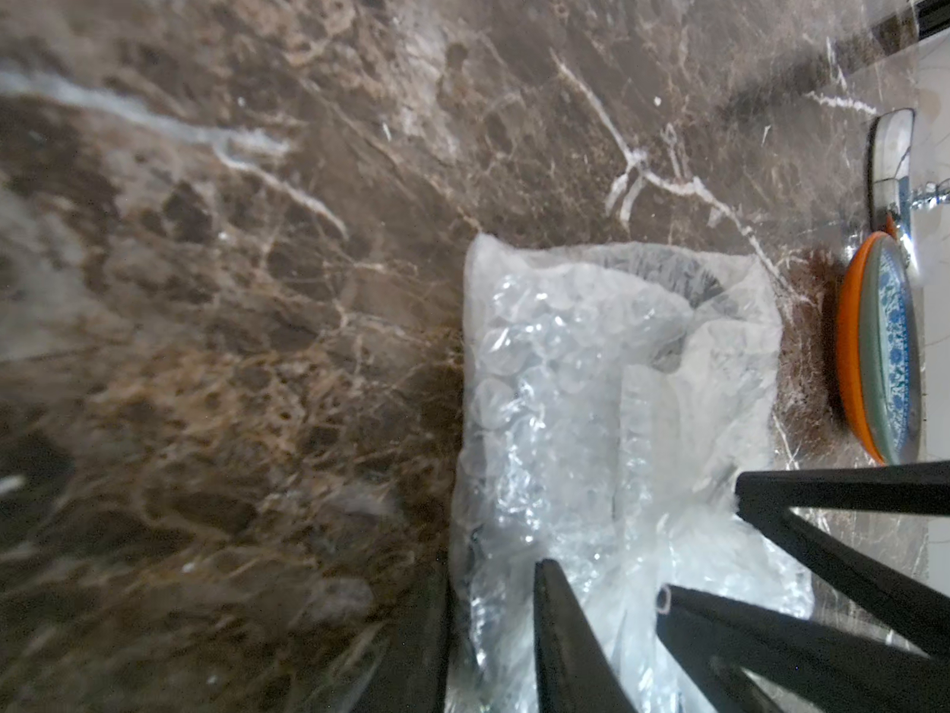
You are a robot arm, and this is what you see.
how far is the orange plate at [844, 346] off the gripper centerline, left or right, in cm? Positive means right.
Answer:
+22
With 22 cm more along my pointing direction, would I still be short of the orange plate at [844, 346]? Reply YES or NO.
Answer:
NO
